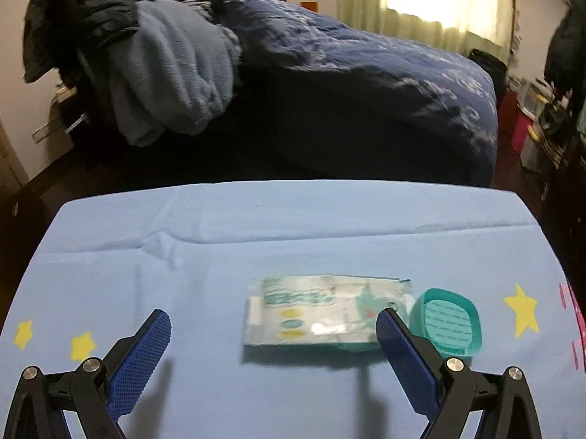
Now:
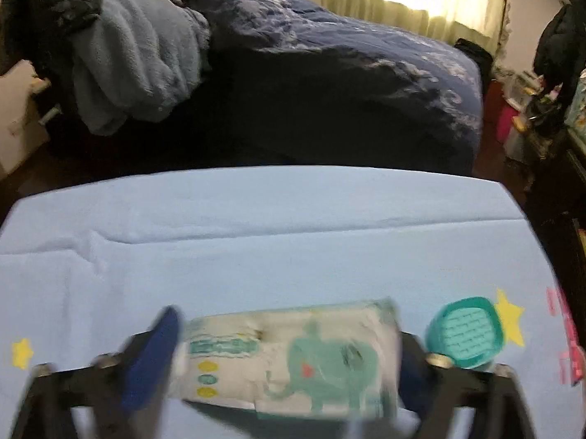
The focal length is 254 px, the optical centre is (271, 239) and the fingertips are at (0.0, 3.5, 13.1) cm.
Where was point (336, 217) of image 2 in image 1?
[384, 224]
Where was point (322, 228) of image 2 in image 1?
[373, 233]
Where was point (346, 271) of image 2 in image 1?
[396, 268]
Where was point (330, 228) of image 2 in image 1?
[380, 233]
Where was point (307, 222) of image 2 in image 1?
[361, 228]
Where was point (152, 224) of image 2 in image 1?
[226, 227]
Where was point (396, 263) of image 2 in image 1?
[435, 262]
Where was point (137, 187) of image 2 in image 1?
[205, 193]
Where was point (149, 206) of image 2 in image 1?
[219, 212]
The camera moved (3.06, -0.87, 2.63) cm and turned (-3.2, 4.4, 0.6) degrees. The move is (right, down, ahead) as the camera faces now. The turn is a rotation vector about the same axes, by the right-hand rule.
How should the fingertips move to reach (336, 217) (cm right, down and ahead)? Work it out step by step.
Match in image 1: (384, 224)
Lens distortion: too large to triangulate
Estimated depth ≈ 16.0 cm
Right of the camera = (x - centre x) × depth / focal length = (336 - 271) × 16.0 / 254 = 4.1 cm
Down from the camera = (y - centre y) × depth / focal length = (217 - 239) × 16.0 / 254 = -1.4 cm
Offset = (right, down, depth) - fingertips = (4.1, -1.4, 16.0) - (0.0, 3.5, 13.1) = (4.1, -4.9, 2.9) cm
Would the fingertips close on that exact spot? no
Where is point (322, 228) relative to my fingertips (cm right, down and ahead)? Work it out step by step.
Match in image 1: (373, 233)
Lens distortion: too large to triangulate
Estimated depth ≈ 15.5 cm
Right of the camera = (x - centre x) × depth / focal length = (322 - 271) × 15.5 / 254 = 3.1 cm
Down from the camera = (y - centre y) × depth / focal length = (228 - 239) × 15.5 / 254 = -0.7 cm
Offset = (right, down, depth) - fingertips = (3.1, -0.7, 15.5) - (0.0, 3.5, 13.1) = (3.1, -4.2, 2.4) cm
Would the fingertips close on that exact spot? no
